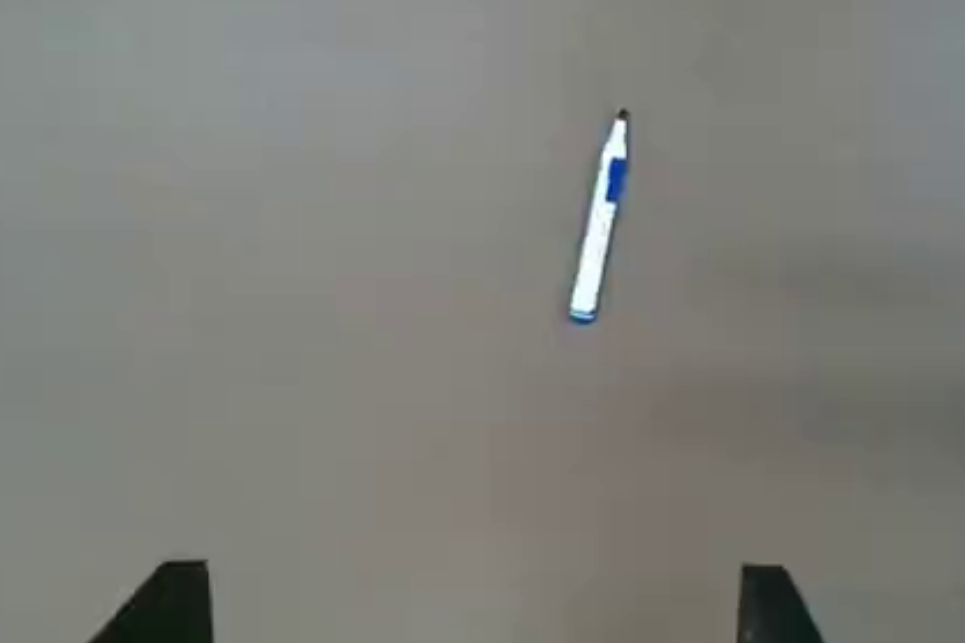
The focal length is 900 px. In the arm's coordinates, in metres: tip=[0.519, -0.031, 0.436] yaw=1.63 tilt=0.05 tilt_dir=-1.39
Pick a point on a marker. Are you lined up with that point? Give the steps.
Marker: at (597, 219)
Spot straight below the gripper: (563, 276)
Offset right in the image ≈ 0.022 m
Offset up in the image ≈ 0.038 m
Image right, in the arm's axes = (cos(yaw), sin(yaw)) = (cos(1.63), sin(1.63)) = (-0.059, 0.998)
Image up, in the arm's axes = (-sin(yaw), cos(yaw)) = (-0.998, -0.059)
Move = offset right × image right + offset up × image up = 0.022 × (-0.059, 0.998) + 0.038 × (-0.998, -0.059) = (-0.039, 0.020) m
New position = tip + move = (0.519, -0.031) + (-0.039, 0.020) = (0.480, -0.011) m
Distance to move = √((-0.039)² + 0.020²) = 0.044 m
Lined up (within 0.02 m)? 0.044 ≥ 0.02, so no
